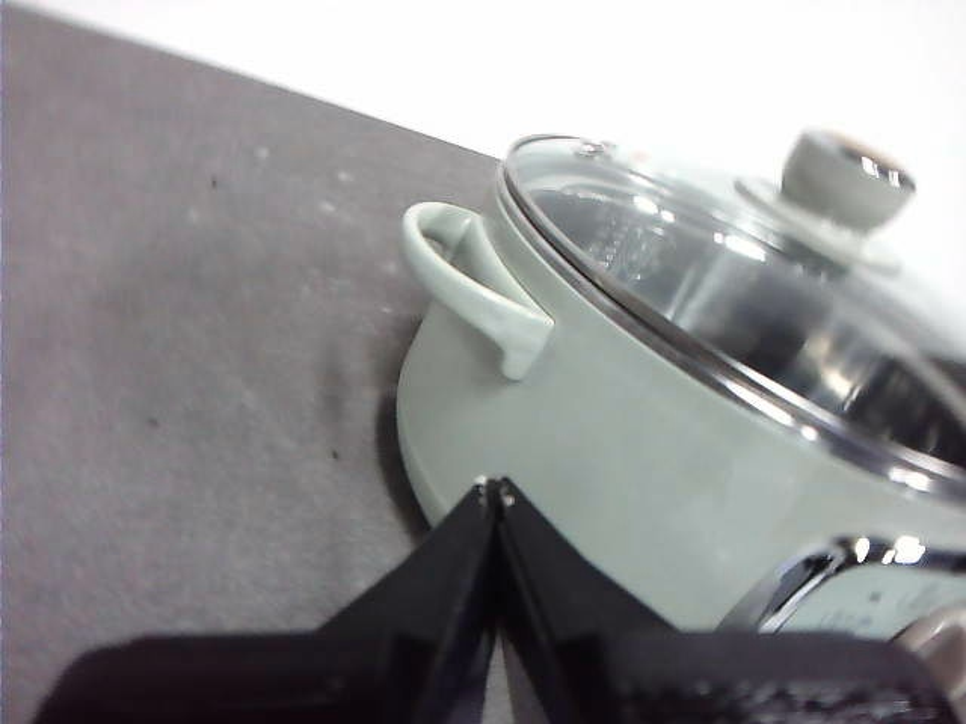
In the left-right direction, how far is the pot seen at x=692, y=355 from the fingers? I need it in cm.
5.4 cm to the right.

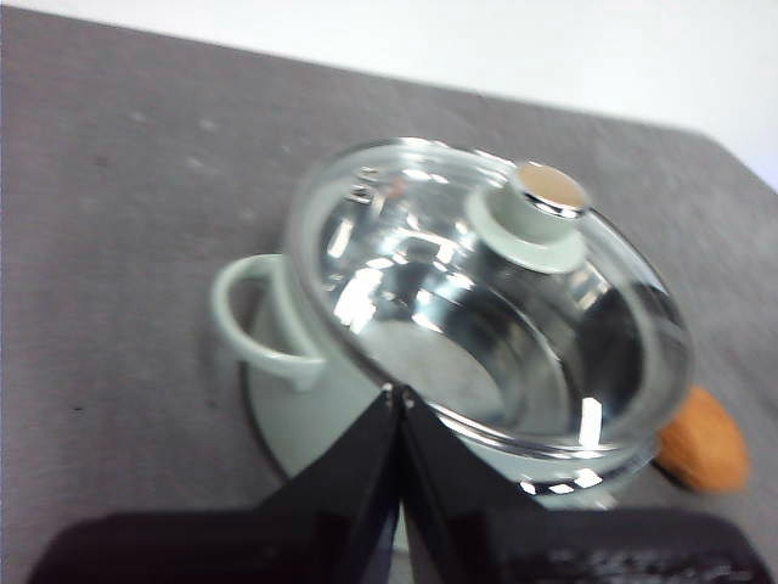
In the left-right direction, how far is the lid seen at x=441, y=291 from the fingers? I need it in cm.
3.4 cm to the right.

